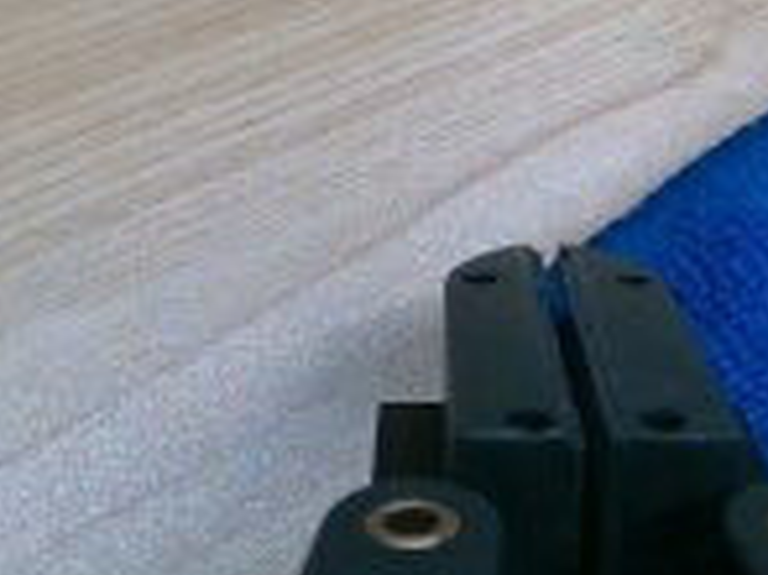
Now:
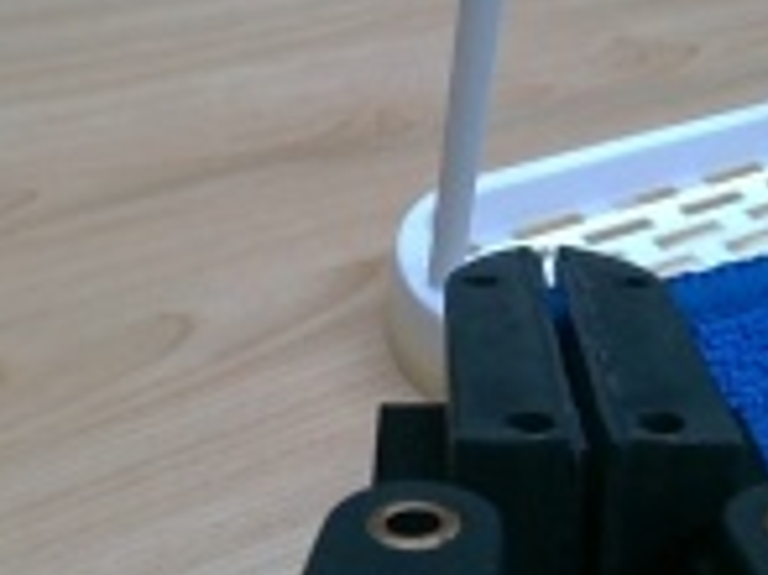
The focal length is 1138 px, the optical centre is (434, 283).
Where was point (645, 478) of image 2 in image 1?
on the gripper
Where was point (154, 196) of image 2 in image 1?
out of view
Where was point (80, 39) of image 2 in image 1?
out of view
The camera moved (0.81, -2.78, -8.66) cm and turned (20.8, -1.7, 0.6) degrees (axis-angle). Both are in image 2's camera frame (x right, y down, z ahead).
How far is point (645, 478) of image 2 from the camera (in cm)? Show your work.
In image 1: it moves with the camera, so can't triangulate
Estimated depth: about 7.7 cm
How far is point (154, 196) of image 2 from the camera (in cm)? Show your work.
In image 1: out of view, so can't triangulate
Estimated depth: about 30.2 cm
